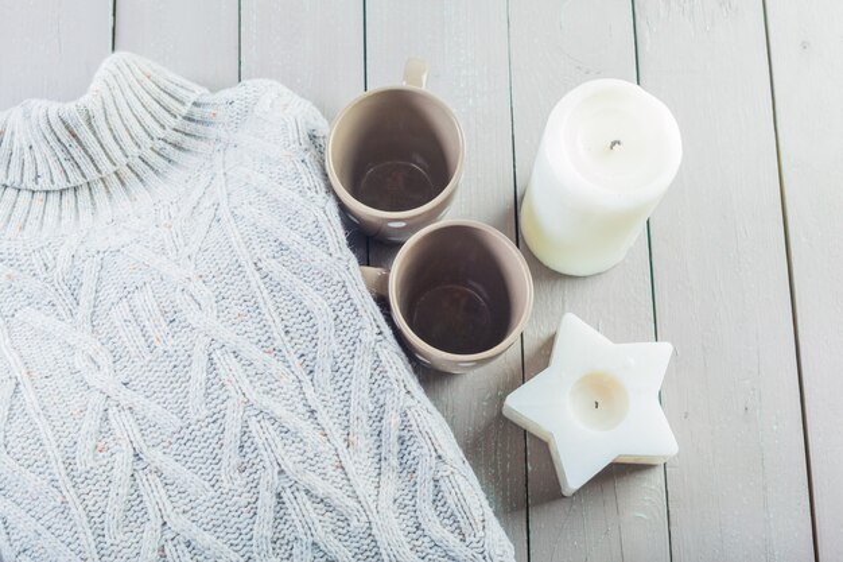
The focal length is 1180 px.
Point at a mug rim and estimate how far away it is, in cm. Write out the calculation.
Pixel: (443, 352)
Endpoints: (399, 252), (520, 334)
Apparent span = √((520 - 399)² + (334 - 252)²) = 146 px
Physical span ≈ 8.3 cm
Distance from the camera = focal length × physical span / apparent span = 1180 × 8.3 / 146 = 67.1 cm
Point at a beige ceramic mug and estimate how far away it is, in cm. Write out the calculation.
Pixel: (396, 157)
Endpoints: (381, 239), (414, 58)
Apparent span = √((414 - 381)² + (239 - 58)²) = 184 px
Physical span ≈ 11.3 cm
Distance from the camera = focal length × physical span / apparent span = 1180 × 11.3 / 184 = 72.5 cm
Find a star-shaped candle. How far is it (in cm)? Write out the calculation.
Pixel: (595, 403)
Endpoints: (504, 407), (657, 402)
Apparent span = √((657 - 504)² + (407 - 402)²) = 153 px
Physical span ≈ 9.8 cm
Distance from the camera = focal length × physical span / apparent span = 1180 × 9.8 / 153 = 75.6 cm
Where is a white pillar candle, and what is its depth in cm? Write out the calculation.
Pixel: (598, 175)
Endpoints: (556, 270), (638, 86)
Apparent span = √((638 - 556)² + (270 - 86)²) = 201 px
Physical span ≈ 11.8 cm
Distance from the camera = focal length × physical span / apparent span = 1180 × 11.8 / 201 = 69.3 cm
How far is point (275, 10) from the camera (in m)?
0.816
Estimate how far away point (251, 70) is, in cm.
80.8
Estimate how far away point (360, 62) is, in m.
0.811
